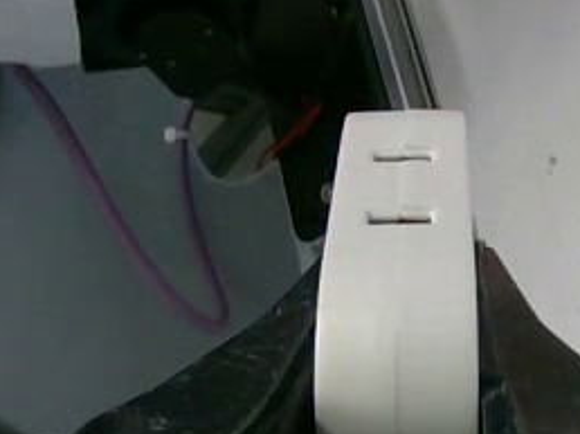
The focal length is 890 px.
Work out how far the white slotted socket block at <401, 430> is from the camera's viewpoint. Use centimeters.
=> 9.0 centimeters
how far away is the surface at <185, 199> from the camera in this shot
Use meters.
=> 0.535 meters
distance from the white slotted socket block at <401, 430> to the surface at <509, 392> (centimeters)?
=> 1.2 centimeters
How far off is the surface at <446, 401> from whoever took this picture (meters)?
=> 0.090 meters
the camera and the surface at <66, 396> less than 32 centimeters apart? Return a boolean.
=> false
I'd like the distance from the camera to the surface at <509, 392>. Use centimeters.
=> 8.5 centimeters
